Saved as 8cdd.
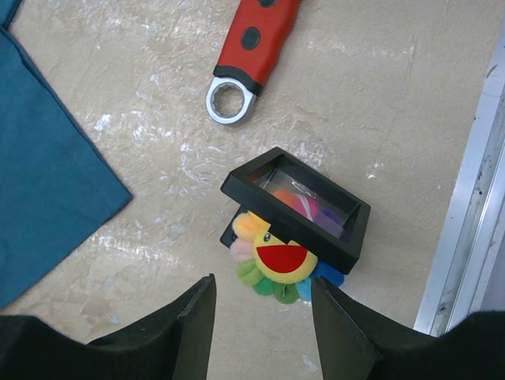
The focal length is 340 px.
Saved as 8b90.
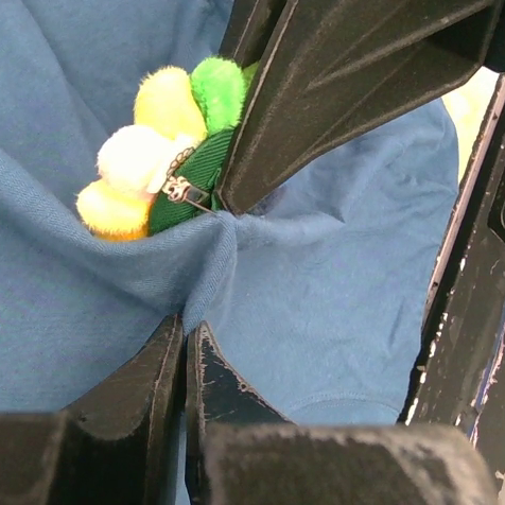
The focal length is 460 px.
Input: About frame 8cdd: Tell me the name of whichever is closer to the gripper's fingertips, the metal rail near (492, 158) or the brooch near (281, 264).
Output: The brooch
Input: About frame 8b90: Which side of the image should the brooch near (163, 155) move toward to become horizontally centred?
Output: Right
